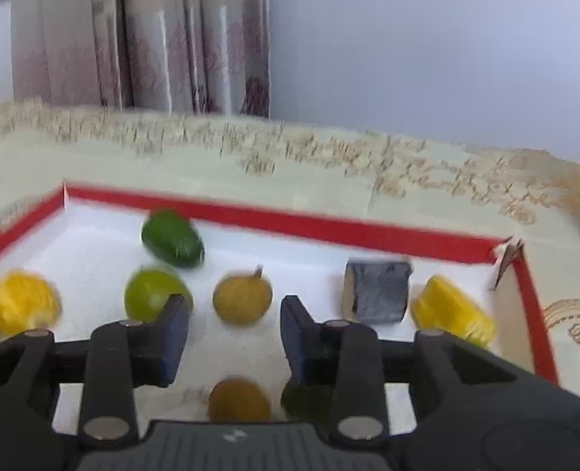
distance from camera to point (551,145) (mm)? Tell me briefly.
Point (551,145) appears at a camera distance of 838 millimetres.
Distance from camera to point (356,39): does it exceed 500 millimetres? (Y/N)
Y.
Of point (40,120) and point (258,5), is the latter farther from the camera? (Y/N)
Y.
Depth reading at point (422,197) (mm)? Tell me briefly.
Relative to the camera, point (422,197) sits at a depth of 360 millimetres.
